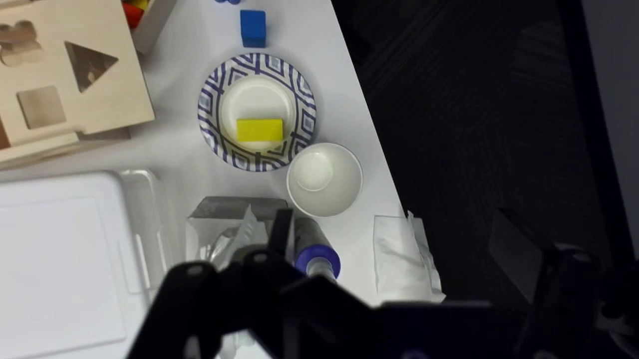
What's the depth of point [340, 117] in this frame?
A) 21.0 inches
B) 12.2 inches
A)

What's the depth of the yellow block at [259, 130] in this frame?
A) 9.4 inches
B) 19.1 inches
B)

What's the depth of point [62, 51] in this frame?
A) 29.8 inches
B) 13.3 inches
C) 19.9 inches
B)

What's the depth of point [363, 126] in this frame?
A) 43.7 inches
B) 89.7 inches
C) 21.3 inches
C)

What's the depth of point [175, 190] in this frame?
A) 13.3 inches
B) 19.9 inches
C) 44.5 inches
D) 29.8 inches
B)

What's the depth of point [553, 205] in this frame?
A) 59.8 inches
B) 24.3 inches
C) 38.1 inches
A)

